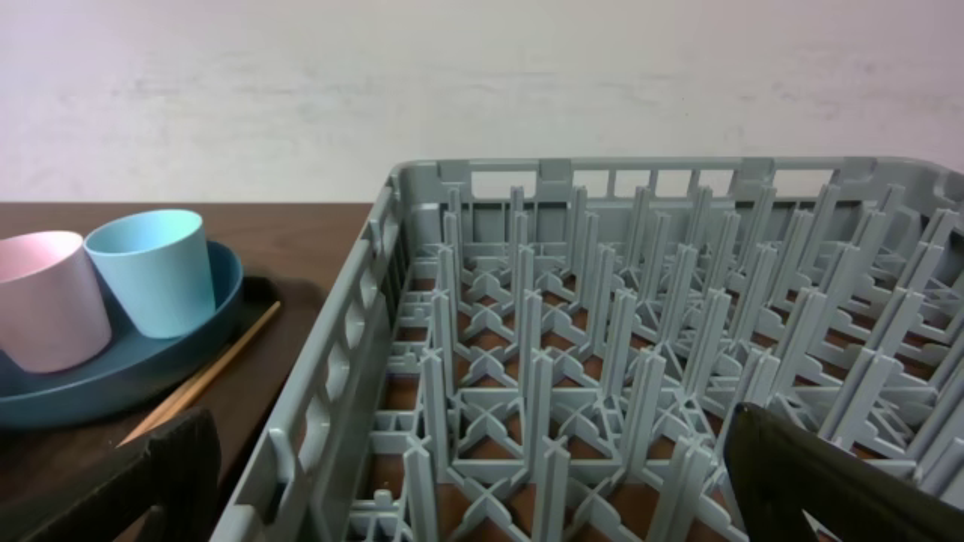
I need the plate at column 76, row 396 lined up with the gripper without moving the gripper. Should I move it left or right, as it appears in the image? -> Right.
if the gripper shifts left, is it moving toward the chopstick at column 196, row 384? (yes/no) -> Yes.
